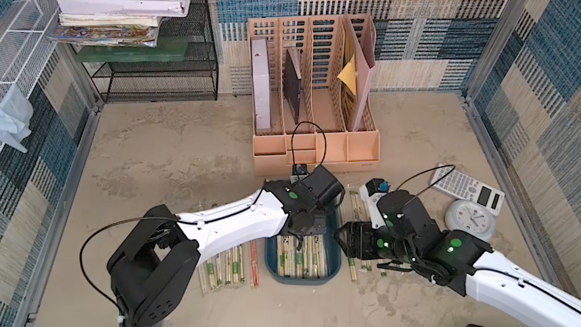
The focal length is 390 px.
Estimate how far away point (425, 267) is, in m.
0.584
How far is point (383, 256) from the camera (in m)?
0.700
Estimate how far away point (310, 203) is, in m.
0.686
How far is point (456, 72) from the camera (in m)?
1.226
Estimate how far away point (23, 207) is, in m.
0.909
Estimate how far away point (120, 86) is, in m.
1.222
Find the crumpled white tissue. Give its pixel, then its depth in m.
(9, 124), 0.673 m
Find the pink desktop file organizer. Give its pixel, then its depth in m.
(310, 105), 1.191 m
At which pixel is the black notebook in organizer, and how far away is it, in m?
(293, 91), 1.085 m
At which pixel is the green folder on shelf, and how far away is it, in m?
(162, 52), 0.964 m
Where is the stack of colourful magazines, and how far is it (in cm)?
(104, 30), 83.9 cm
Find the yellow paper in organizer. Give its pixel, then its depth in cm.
(347, 75), 91.3 cm
